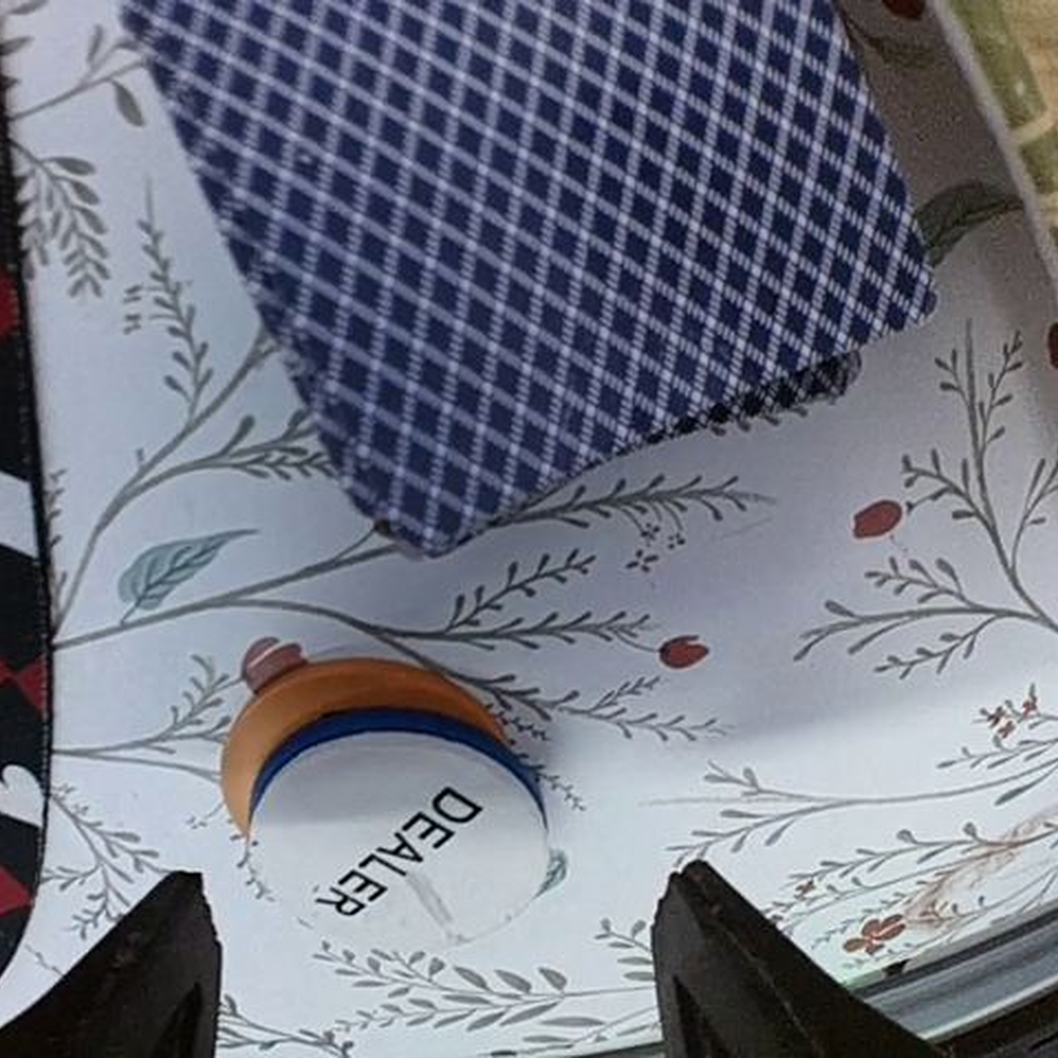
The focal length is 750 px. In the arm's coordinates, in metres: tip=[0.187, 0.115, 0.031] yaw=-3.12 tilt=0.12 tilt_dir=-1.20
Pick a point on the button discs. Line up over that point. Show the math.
Button discs: at (391, 823)
Spot straight below the gripper: (439, 847)
Offset right in the picture ≈ -0.007 m
Offset up in the picture ≈ 0.005 m
Picture right, in the arm's axes = (cos(yaw), sin(yaw)) = (cos(-3.12), sin(-3.12)) = (-1.000, -0.022)
Picture up, in the arm's axes = (-sin(yaw), cos(yaw)) = (0.022, -1.000)
Move = offset right × picture right + offset up × picture up = -0.007 × (-1.000, -0.022) + 0.005 × (0.022, -1.000) = (0.007, -0.005) m
Goal = tip + move = (0.187, 0.115) + (0.007, -0.005) = (0.194, 0.110) m
Length of the move = √(0.007² + (-0.005)²) = 0.009 m
Lined up before moving (within 0.02 m)? 0.009 < 0.02, so yes
